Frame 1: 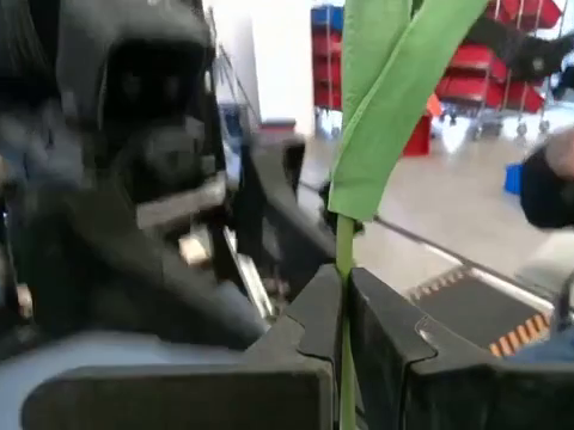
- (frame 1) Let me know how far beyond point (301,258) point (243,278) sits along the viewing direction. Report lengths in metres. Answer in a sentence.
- Subtracting the depth of point (301,258) from that of point (243,278) gives 0.41 m.
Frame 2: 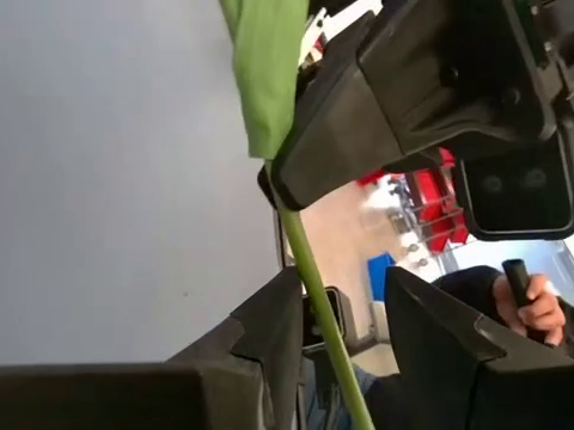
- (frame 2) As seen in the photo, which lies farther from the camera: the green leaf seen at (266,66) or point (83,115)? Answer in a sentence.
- In terms of distance to the camera, between the green leaf seen at (266,66) and point (83,115) the larger belongs to point (83,115).
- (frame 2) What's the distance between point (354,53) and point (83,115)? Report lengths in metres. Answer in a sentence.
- From point (354,53) to point (83,115) it is 0.19 m.
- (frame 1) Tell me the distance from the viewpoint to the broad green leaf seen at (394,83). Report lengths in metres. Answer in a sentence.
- The camera sees the broad green leaf seen at (394,83) at a depth of 0.09 m.
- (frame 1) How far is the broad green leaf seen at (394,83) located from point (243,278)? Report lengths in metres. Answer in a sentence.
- The actual distance between the broad green leaf seen at (394,83) and point (243,278) is close to 0.52 m.
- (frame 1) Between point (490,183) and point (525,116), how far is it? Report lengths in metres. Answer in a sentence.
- A straight line from point (525,116) to point (490,183) would be 1.52 m long.
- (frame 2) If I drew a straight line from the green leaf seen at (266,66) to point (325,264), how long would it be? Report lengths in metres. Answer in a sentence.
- Measured in 3D, the distance from the green leaf seen at (266,66) to point (325,264) is 2.59 m.
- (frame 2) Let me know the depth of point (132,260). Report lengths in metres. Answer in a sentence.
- Point (132,260) sits 0.22 m from the camera.
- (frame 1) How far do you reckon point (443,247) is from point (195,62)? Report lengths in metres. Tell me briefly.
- Straight-line distance, point (443,247) to point (195,62): 2.40 m.
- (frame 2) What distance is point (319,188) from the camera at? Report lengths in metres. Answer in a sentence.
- Point (319,188) has a depth from the camera of 0.10 m.
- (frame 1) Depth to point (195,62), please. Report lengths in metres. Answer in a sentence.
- Point (195,62) has a depth from the camera of 0.16 m.
